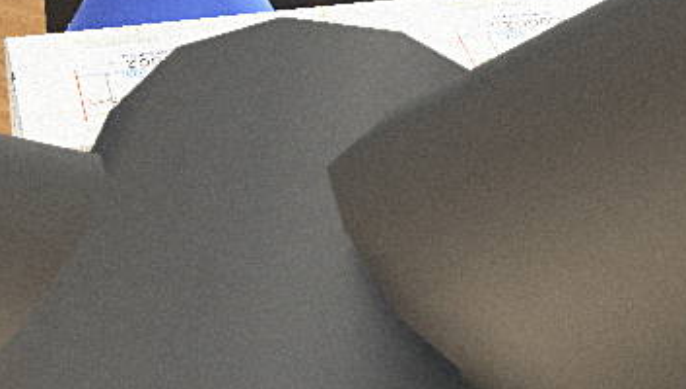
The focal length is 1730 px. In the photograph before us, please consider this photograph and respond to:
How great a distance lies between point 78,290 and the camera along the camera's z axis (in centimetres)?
24.3

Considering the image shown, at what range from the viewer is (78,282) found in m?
0.244

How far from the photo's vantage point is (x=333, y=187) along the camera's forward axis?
252 millimetres

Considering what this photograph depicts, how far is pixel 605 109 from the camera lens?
0.236m
